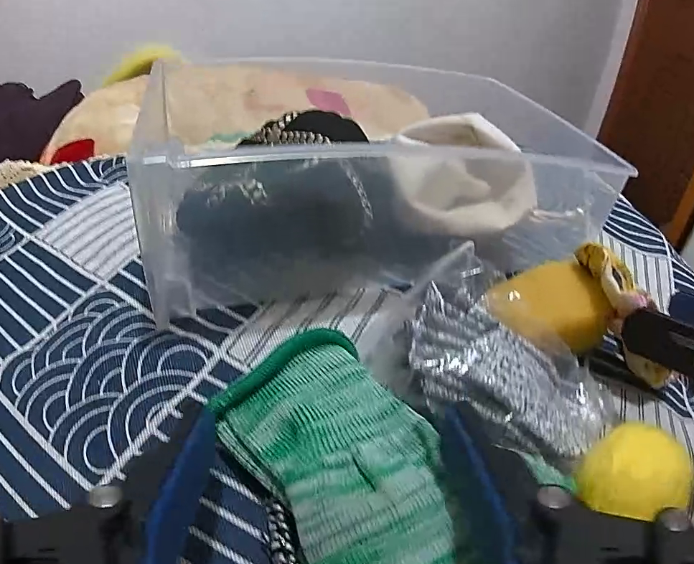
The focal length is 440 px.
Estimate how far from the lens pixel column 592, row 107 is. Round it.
Approx. 202 centimeters
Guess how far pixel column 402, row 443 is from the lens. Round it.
Approx. 12 centimeters
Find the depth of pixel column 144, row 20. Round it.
Approx. 115 centimeters
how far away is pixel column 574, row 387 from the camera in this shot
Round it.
Approx. 14 centimeters
